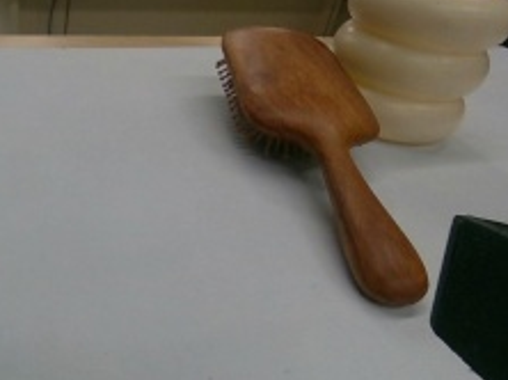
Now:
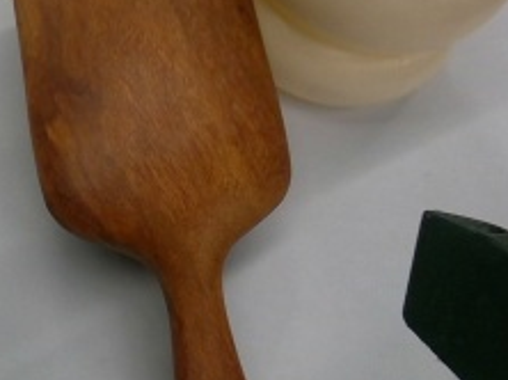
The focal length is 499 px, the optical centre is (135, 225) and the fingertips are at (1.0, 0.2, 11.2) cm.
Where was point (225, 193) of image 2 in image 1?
[346, 116]
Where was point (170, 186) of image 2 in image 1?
[316, 108]
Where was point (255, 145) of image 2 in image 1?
[358, 106]
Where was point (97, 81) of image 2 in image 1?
[275, 74]
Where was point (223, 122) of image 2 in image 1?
[340, 94]
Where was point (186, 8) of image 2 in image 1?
[314, 59]
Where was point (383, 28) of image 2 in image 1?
[419, 80]
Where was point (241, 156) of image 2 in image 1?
[352, 107]
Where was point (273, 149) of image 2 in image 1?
[367, 111]
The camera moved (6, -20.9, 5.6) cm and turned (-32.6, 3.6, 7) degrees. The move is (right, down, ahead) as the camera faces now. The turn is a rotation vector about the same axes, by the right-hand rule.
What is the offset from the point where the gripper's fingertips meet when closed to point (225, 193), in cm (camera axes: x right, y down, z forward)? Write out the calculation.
Match in image 1: (346, 116)
Lens distortion: small
Corrected for the turn = (346, 116) rotated by (32.6, -3.6, -7) degrees = (342, -300)
Parallax in y = -300 - 193 = -493 px
Pixels from centre = -300 - 225 = -525 px
Depth = (focal length * move down - pixels from centre * move ahead) / parallax = (499 * (-20.9) - (-525) * 5.6) / (-493) = (-10429.1 - (-2940)) / (-493) = -7489.1 / (-493) = 15.2 cm
Right of the camera = (x - centre x) * depth / focal length = (225 - 135) * 15.2 / 499 = 2.7 cm
Down from the camera = (y - centre y) * depth / focal length = (193 - 225) * 15.2 / 499 = -1.0 cm
Offset = (right, down, depth) - fingertips = (2.7, -1.0, 15.2) - (1.0, 0.2, 11.2) = (1.7, -1.2, 4.0) cm
Between the fingers? no
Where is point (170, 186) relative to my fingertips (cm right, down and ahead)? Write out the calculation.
Match in image 1: (316, 108)
Lens distortion: small
Corrected for the turn = (316, 108) rotated by (32.6, -3.6, -7) degrees = (303, -311)
Parallax in y = -311 - 186 = -497 px
Pixels from centre = -311 - 225 = -536 px
Depth = (focal length * move down - pixels from centre * move ahead) / parallax = (499 * (-20.9) - (-536) * 5.6) / (-497) = (-10429.1 - (-3001.6)) / (-497) = -7427.5 / (-497) = 14.9 cm
Right of the camera = (x - centre x) * depth / focal length = (170 - 135) * 14.9 / 499 = 1.0 cm
Down from the camera = (y - centre y) * depth / focal length = (186 - 225) * 14.9 / 499 = -1.2 cm
Offset = (right, down, depth) - fingertips = (1.0, -1.2, 14.9) - (1.0, 0.2, 11.2) = (0.0, -1.4, 3.7) cm
Between the fingers? no
